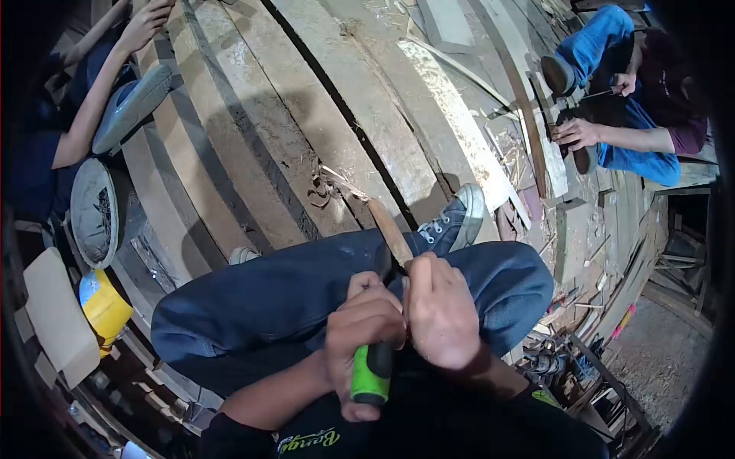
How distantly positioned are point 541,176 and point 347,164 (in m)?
0.565

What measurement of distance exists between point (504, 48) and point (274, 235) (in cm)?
76.1

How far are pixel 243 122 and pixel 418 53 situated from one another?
416 mm

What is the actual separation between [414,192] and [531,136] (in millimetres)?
429

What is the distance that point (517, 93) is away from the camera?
466mm

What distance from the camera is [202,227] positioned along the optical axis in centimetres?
50.1

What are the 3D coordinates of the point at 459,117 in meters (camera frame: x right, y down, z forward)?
(0.218, -0.270, 0.462)

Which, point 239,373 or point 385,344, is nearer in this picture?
point 385,344

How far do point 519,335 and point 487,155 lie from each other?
426mm

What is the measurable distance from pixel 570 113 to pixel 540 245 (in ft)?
1.646

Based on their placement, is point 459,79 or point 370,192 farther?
point 459,79

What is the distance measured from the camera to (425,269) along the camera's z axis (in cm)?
22.7

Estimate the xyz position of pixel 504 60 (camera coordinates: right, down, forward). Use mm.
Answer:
(394, -493, 436)

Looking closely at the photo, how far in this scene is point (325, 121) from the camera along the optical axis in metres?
0.373

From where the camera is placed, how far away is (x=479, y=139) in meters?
0.483

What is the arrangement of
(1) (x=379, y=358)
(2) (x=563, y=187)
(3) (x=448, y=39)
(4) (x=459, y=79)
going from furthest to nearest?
(2) (x=563, y=187)
(4) (x=459, y=79)
(3) (x=448, y=39)
(1) (x=379, y=358)

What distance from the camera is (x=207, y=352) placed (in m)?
0.214

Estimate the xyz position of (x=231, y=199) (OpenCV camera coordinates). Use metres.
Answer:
(-0.282, -0.074, 0.441)

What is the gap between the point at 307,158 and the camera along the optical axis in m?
0.394

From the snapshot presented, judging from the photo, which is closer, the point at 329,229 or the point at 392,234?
the point at 392,234

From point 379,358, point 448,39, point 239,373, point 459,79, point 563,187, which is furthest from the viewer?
point 563,187

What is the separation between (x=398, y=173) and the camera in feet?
1.343

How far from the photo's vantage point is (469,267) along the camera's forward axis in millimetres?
273
